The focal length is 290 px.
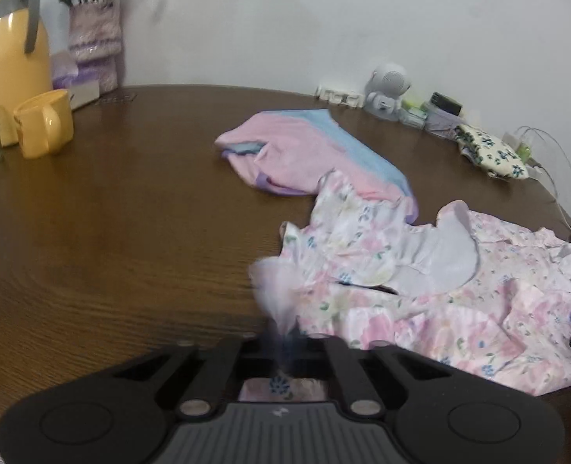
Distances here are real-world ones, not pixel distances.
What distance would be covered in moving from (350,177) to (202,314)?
214 mm

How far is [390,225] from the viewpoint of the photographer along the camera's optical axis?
0.24 metres

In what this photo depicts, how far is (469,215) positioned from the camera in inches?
12.24

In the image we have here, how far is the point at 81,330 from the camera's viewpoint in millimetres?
148

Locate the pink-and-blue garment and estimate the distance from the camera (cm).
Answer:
(313, 154), 31.9 cm

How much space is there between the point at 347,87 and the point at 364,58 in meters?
0.09

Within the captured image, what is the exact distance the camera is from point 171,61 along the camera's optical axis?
573 millimetres

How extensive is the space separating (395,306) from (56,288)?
252mm

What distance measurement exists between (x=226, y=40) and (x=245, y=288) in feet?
1.98

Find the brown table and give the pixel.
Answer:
(106,245)

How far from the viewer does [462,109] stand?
0.61 meters

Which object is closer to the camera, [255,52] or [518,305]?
[518,305]

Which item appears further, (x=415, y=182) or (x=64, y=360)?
(x=415, y=182)

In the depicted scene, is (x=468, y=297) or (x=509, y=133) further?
(x=509, y=133)

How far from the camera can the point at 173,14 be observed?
1.620ft

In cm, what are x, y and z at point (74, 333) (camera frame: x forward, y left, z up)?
(14.5, 13.9, -6.4)

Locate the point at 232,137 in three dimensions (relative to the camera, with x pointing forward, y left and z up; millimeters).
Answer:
(325, 61, 111)

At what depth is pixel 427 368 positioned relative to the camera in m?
0.07

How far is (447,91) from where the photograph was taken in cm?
59.0
